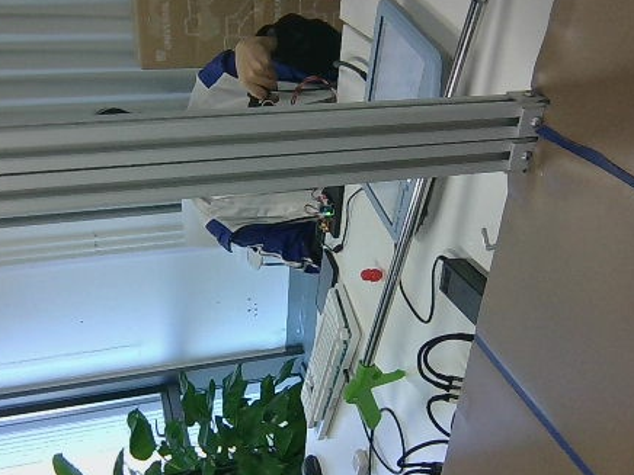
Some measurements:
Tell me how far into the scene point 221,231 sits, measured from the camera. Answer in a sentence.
The camera sees point 221,231 at a depth of 1693 millimetres.
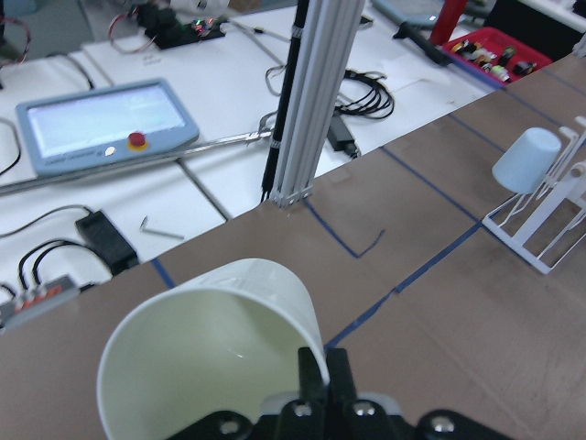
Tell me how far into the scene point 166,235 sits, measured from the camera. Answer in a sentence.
The camera sees point 166,235 at a depth of 696 millimetres.
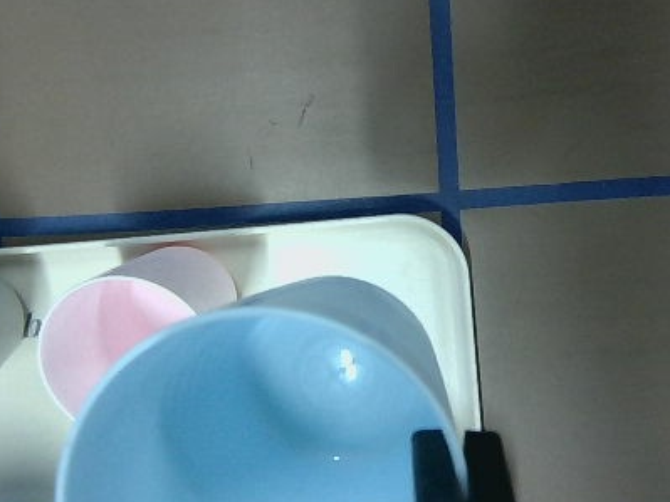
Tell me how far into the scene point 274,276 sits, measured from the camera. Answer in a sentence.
The camera sees point 274,276 at a depth of 410 millimetres.
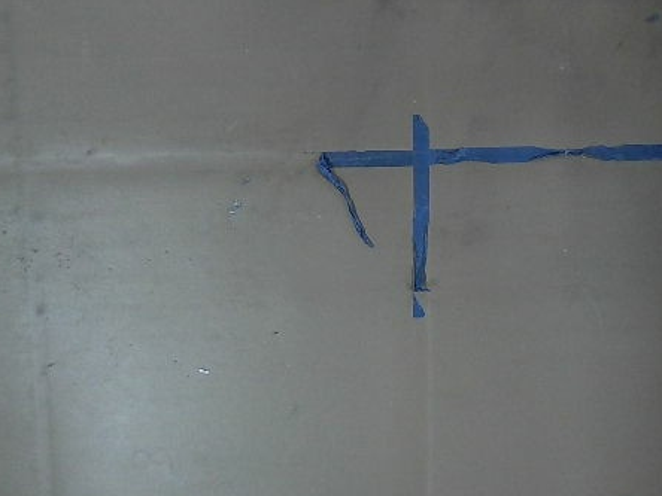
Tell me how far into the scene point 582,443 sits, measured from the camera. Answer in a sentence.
The camera sees point 582,443 at a depth of 446 millimetres.
